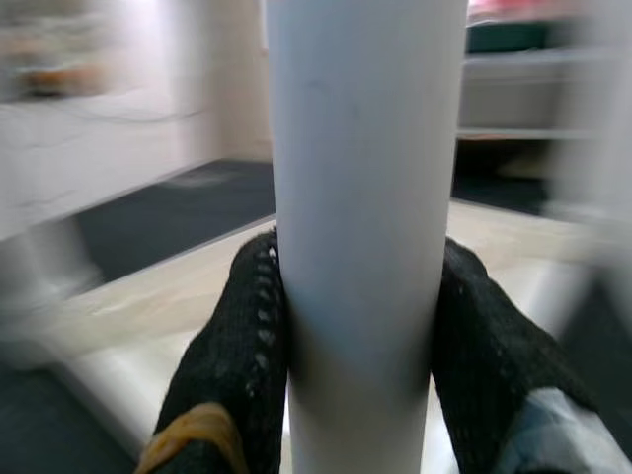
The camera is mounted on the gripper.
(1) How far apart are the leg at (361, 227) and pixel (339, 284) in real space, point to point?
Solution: 1.0 cm
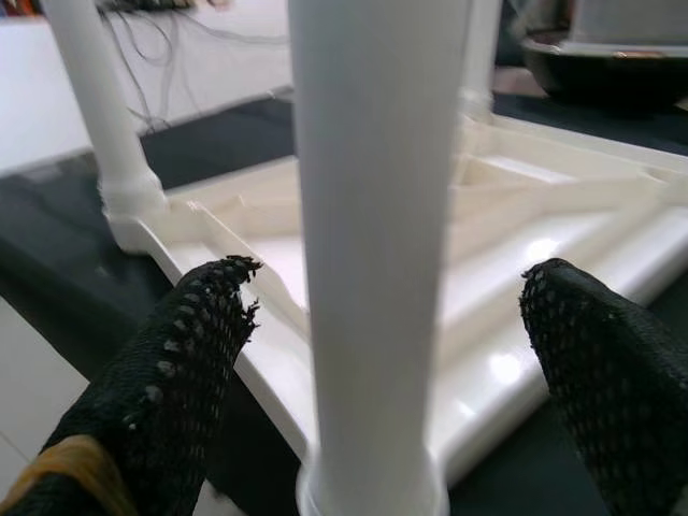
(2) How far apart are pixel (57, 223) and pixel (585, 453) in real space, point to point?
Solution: 45.2 cm
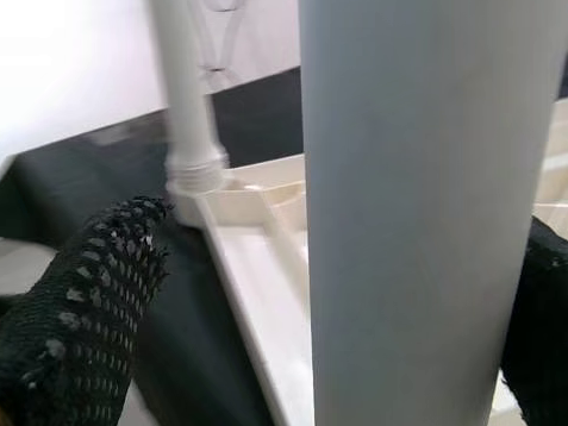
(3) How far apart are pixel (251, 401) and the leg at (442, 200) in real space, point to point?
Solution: 22.4 cm
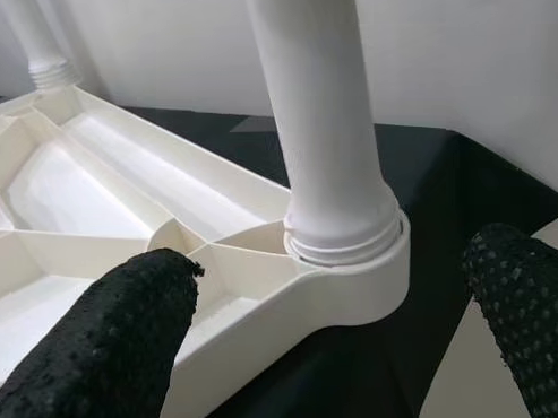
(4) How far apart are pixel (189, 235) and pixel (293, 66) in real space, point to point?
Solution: 11.5 cm
